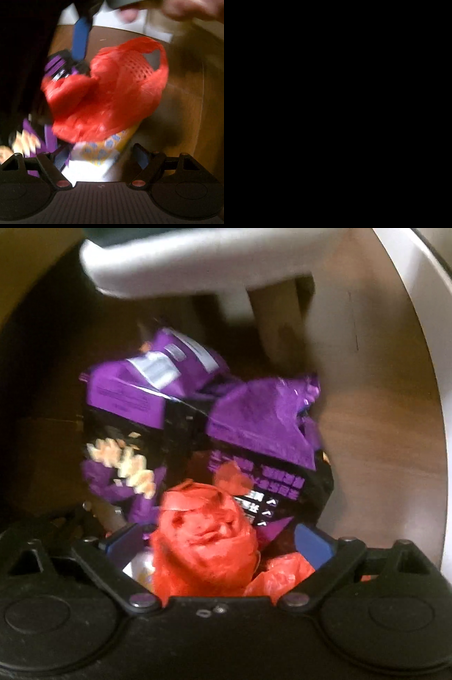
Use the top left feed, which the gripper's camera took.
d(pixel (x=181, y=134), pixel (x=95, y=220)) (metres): 0.169
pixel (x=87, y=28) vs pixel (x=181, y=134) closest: pixel (x=87, y=28)
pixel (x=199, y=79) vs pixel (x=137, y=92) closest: pixel (x=137, y=92)
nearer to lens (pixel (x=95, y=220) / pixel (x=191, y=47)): pixel (x=95, y=220)
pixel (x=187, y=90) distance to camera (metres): 0.187
